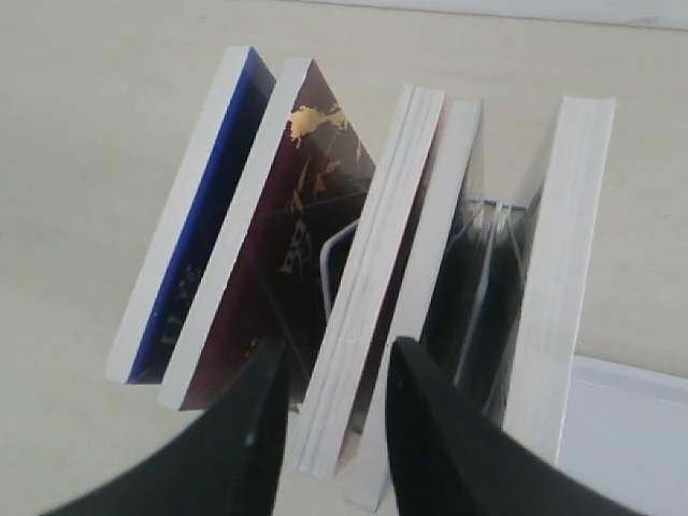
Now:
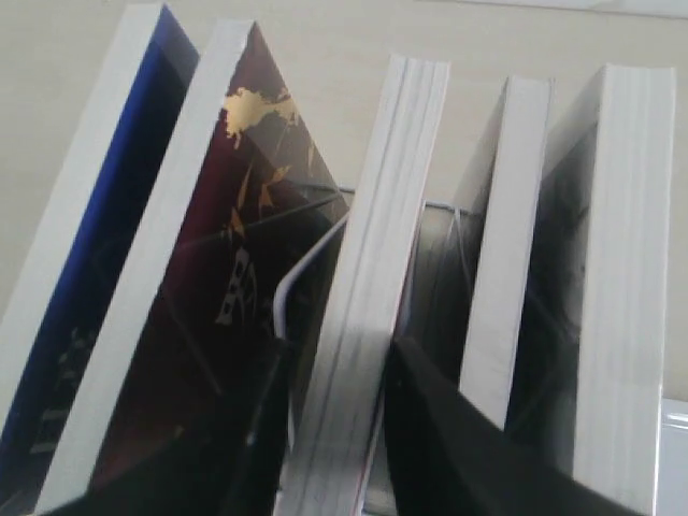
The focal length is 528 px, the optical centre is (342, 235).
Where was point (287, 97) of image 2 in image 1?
[338, 109]
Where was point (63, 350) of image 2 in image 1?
[182, 279]
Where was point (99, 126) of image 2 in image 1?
[207, 132]
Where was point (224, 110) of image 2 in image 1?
[289, 122]
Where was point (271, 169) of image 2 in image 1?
[324, 163]
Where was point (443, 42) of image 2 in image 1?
[489, 49]
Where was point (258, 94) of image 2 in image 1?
[315, 109]
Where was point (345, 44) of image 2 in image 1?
[402, 51]
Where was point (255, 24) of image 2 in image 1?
[313, 61]
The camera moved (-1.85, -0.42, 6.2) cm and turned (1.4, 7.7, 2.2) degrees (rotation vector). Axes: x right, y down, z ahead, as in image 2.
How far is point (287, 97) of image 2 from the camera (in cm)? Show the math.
Same point in image 1: (338, 109)
Lens distortion: small
With the camera's turn undone = (338, 109) rotated by (-1.4, -7.7, -2.2) degrees = (262, 123)
Disparity in y = 123 - 97 = 26 px
Pixels from centre = 123 - 235 = -112 px
Depth = (focal length · move down - pixels from centre · move ahead) / disparity = (528 · (-0.42) - (-112) · 6.2) / 26 = (-221.76 - (-694.4)) / 26 = 472.64 / 26 = 18.2 cm
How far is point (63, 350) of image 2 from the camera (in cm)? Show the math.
Same point in image 1: (182, 279)
Lens distortion: small
With the camera's turn undone = (182, 279) rotated by (-1.4, -7.7, -2.2) degrees = (102, 303)
Disparity in y = 303 - 350 = -47 px
Pixels from centre = 303 - 235 = 68 px
Depth = (focal length · move down - pixels from centre · move ahead) / disparity = (528 · (-0.42) - 68 · 6.2) / (-47) = (-221.76 - 421.6) / (-47) = -643.36 / (-47) = 13.7 cm
